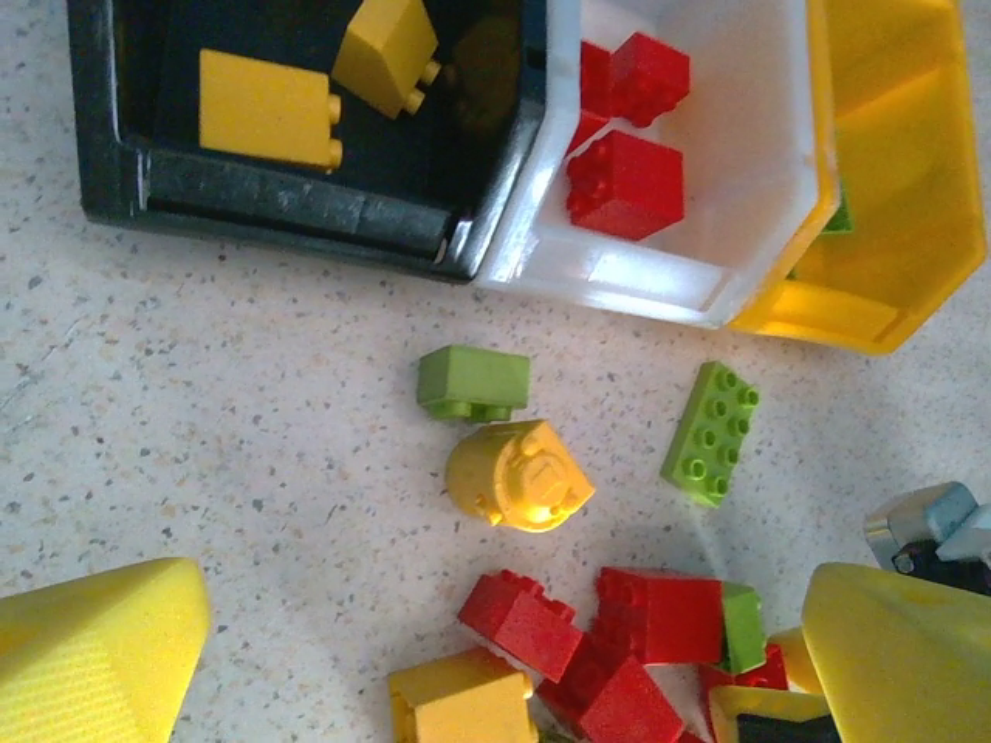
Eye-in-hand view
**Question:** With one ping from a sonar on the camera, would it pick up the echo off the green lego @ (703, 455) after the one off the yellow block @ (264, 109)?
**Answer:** yes

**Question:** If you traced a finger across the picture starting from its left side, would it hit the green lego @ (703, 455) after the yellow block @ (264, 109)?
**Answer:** yes

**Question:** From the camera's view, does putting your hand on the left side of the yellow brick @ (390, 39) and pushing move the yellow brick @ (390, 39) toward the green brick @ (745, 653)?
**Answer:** yes

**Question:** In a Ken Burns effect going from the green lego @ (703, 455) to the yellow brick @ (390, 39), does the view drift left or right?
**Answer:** left

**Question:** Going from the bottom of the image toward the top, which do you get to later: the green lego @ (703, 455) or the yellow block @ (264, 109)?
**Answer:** the yellow block

